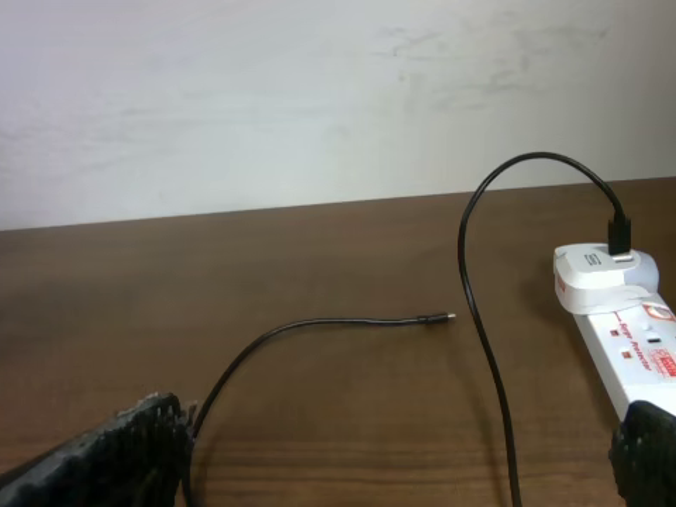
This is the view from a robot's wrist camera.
whats the distance to the white elongated power strip seen at (655, 366) from the gripper fingers
In m, please.
About 0.250 m.
